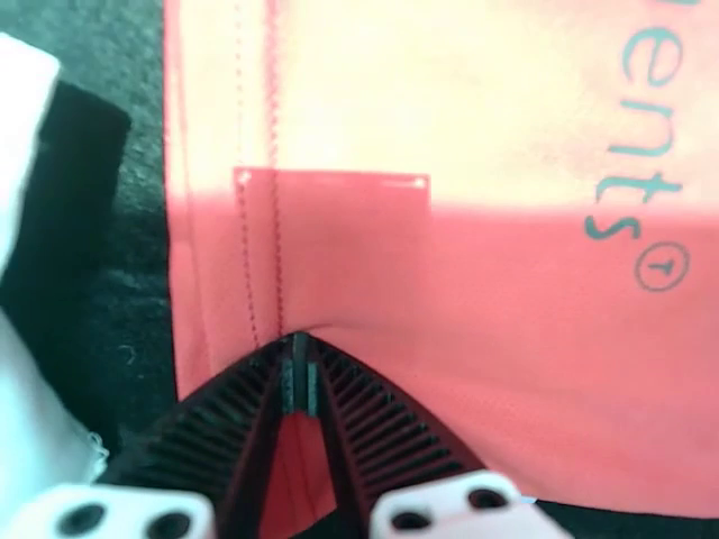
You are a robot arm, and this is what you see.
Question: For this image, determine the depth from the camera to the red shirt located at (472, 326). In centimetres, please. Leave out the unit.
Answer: 13.0

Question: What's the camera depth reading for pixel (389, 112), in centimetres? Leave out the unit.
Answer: 11.6

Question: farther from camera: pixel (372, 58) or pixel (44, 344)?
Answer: pixel (44, 344)

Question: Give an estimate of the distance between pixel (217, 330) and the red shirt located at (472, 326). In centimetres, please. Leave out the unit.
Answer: 6.4

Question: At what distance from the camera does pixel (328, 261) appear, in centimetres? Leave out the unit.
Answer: 12.5

